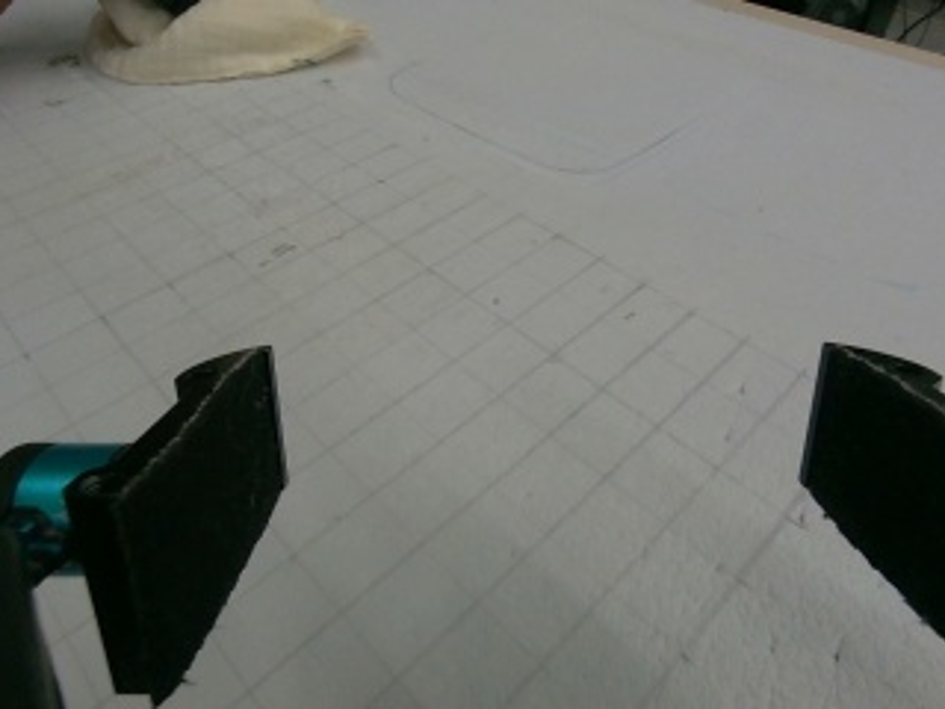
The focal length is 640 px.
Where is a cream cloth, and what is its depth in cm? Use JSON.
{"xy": [237, 36], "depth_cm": 34.1}
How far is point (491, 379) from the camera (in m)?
0.19
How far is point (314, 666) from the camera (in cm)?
13.7
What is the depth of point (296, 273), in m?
0.23
